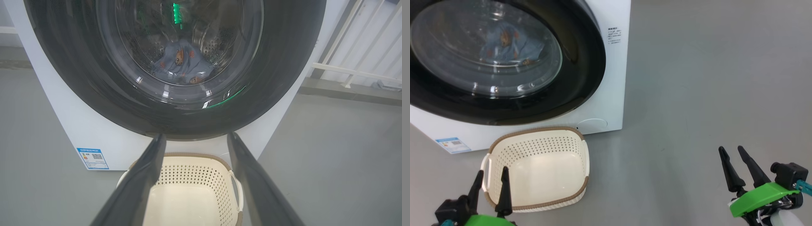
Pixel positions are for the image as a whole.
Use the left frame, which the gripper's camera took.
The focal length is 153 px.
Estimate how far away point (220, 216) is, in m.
0.438
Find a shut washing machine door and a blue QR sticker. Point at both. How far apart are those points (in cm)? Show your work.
Shut washing machine door: pixel (79, 78), depth ≈ 27.4 cm
Blue QR sticker: pixel (93, 159), depth ≈ 44.9 cm
Difference in the image plane ≈ 22.9 cm
Depth difference = 44.9 − 27.4 = 17.5 cm
Distance = √(difference in the image plane² + depth difference²) = √(22.9² + 17.5²) = 28.8 cm
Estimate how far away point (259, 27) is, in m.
0.286
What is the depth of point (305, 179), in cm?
57.8
